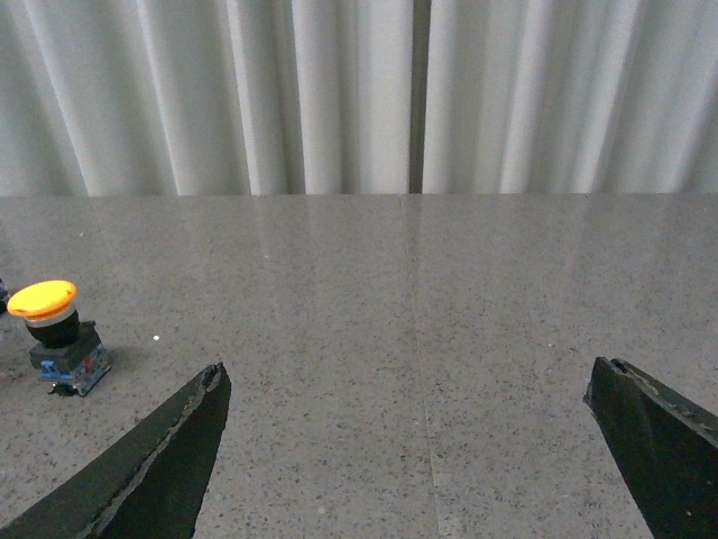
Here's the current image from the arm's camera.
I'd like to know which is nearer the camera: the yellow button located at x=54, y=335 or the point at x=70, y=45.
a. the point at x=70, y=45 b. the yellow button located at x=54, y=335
b.
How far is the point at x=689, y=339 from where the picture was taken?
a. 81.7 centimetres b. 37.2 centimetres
b.
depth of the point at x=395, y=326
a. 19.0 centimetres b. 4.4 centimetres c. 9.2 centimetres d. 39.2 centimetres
d.
